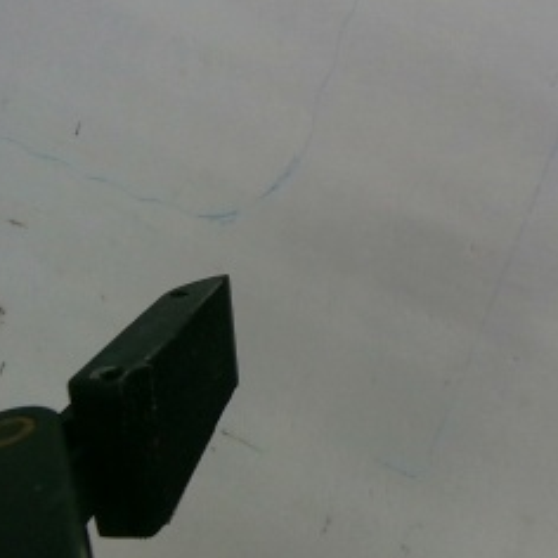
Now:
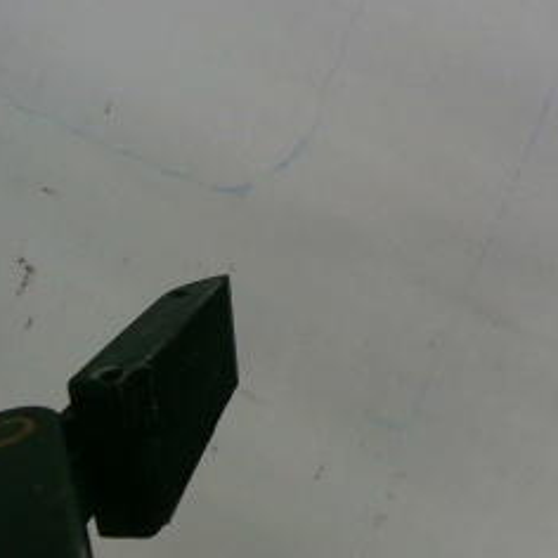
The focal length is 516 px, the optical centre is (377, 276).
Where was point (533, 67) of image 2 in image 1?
[550, 69]
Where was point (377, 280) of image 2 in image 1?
[382, 312]
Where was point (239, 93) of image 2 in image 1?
[222, 108]
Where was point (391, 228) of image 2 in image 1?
[396, 254]
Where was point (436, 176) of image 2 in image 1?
[445, 194]
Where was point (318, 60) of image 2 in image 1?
[308, 68]
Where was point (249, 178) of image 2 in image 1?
[236, 203]
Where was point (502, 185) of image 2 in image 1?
[520, 203]
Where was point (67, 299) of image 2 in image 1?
[42, 341]
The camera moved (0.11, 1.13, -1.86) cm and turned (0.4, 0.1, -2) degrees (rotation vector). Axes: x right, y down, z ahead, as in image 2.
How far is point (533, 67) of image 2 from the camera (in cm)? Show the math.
Same point in image 1: (550, 69)
Lens distortion: small
Corrected for the turn = (550, 69) rotated by (-0.4, -0.1, 2) degrees = (556, 79)
Disparity in x = 556 − 533 = 23 px
Pixels from centre = 556 − 377 = 179 px
Depth = (focal length × move right − pixels from centre × move ahead) / disparity = (516 × 0.11 − 179 × (-1.86)) / 23 = (56.76 − (-332.94)) / 23 = 389.7 / 23 = 16.9 cm
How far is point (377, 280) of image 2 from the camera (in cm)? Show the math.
Same point in image 1: (382, 312)
Lens distortion: small
Corrected for the turn = (382, 312) rotated by (-0.4, -0.1, 2) degrees = (380, 316)
Disparity in y = 316 − 280 = 36 px
Pixels from centre = 316 − 276 = 40 px
Depth = (focal length × move down − pixels from centre × move ahead) / disparity = (516 × 1.13 − 40 × (-1.86)) / 36 = (583.08 − (-74.4)) / 36 = 657.48 / 36 = 18.3 cm
